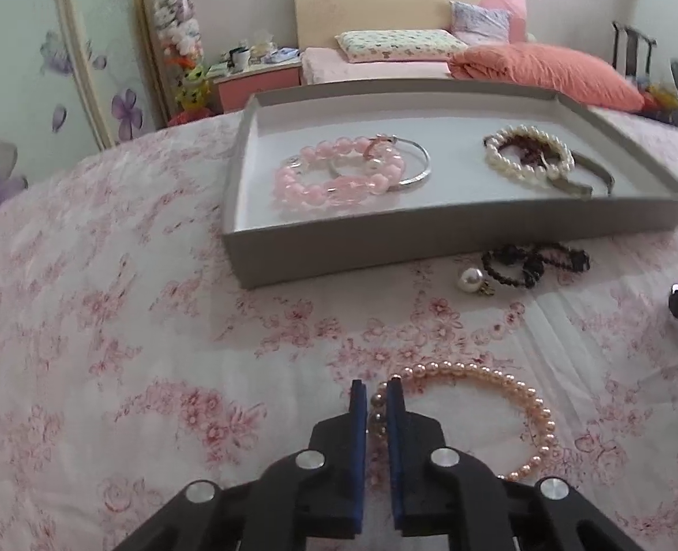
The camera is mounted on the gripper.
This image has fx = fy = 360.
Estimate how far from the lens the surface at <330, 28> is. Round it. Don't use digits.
Sixty-seven inches.
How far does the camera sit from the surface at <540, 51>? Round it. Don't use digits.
Thirty-nine inches.
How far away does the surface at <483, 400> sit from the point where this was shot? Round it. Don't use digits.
Five inches.
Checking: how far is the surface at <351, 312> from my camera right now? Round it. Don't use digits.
Six inches.
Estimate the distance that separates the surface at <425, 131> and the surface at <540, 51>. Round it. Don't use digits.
Forty-nine inches.
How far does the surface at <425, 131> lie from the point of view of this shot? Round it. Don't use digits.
Eleven inches.
